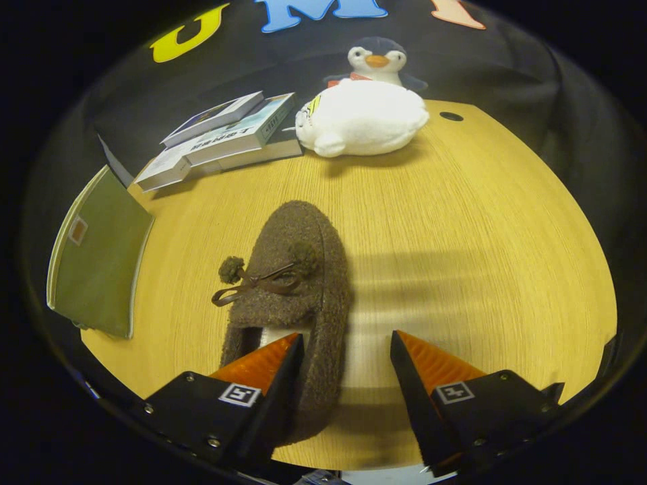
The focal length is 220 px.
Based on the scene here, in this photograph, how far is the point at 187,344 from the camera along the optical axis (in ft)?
0.692

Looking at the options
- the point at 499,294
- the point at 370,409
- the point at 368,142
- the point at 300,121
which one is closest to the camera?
the point at 370,409

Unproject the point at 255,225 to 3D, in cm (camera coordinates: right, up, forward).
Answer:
(-8.9, 2.5, 27.7)

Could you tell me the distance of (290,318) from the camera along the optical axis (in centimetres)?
14.5

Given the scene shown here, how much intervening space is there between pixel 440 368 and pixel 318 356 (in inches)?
2.99

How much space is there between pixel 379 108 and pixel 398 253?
8.10 inches

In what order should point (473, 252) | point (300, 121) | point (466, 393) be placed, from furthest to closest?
point (300, 121), point (473, 252), point (466, 393)

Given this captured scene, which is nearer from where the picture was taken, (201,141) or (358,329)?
(358,329)

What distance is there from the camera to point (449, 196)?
0.229 meters

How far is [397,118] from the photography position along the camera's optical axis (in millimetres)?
221

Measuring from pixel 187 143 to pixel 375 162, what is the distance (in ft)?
1.297

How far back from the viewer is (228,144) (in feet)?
0.995

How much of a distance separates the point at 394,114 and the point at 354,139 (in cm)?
6.5

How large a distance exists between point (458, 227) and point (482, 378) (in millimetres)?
187

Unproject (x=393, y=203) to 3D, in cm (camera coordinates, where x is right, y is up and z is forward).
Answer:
(7.9, 5.2, 24.1)

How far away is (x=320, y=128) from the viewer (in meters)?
0.259

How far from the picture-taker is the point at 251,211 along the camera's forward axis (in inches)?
11.52

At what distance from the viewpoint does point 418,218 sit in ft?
0.732

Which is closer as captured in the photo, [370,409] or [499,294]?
[370,409]

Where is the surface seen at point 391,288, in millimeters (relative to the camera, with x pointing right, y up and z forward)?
(62, -49, 193)

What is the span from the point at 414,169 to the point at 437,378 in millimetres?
276

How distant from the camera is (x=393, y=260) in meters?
0.207

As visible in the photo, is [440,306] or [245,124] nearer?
[440,306]
